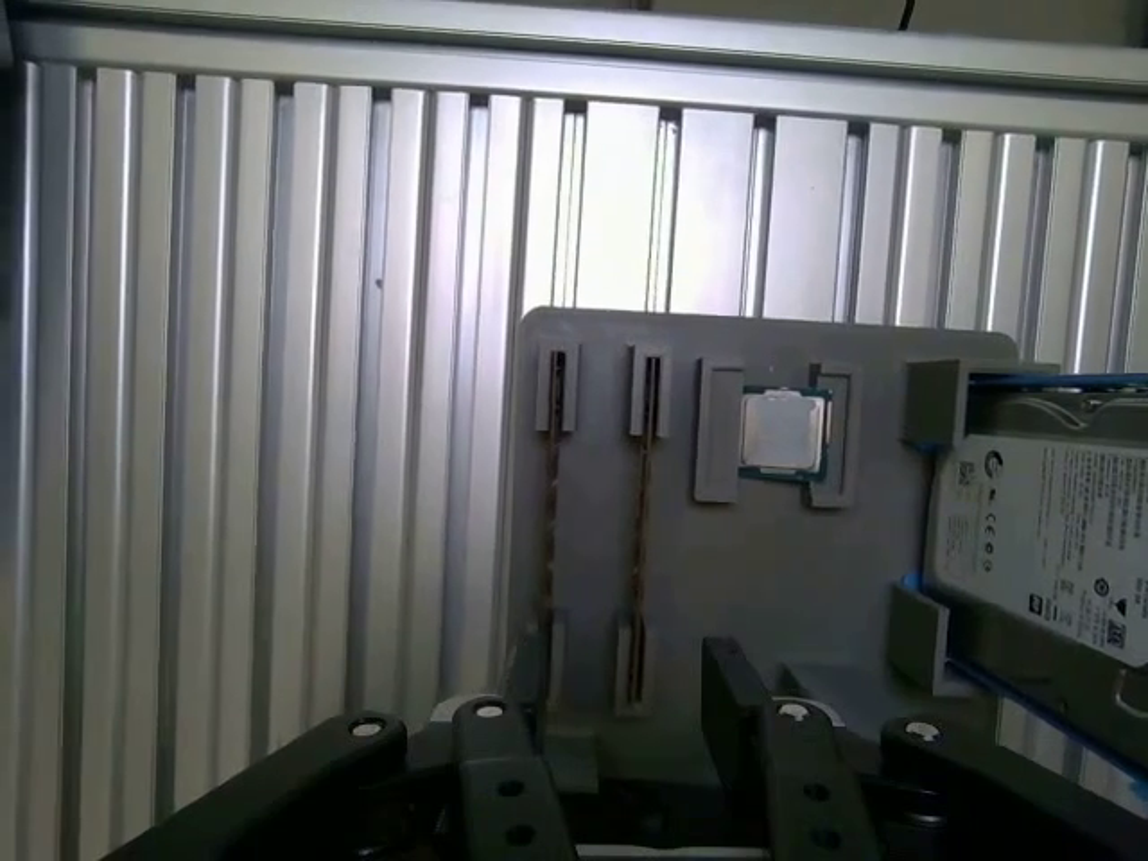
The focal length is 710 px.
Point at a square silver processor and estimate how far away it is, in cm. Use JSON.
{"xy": [782, 420], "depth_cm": 28.1}
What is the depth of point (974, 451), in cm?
25.8
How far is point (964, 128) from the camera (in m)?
0.292
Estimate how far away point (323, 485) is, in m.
0.295
